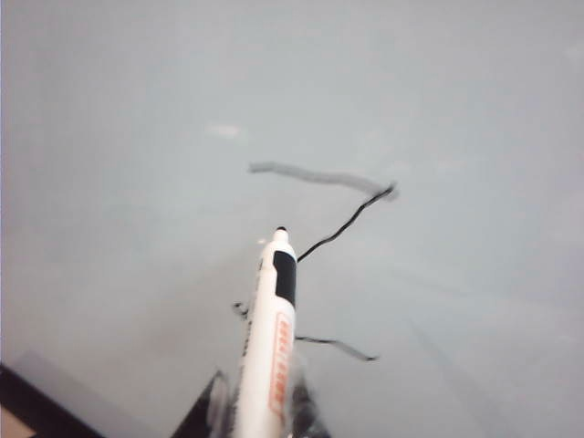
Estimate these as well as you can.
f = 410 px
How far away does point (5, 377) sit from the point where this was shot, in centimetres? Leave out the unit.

48.8

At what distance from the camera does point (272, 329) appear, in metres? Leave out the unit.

0.114

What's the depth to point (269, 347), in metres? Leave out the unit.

0.108

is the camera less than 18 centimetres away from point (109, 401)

No

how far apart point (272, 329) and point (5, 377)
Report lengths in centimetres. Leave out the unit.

52.7

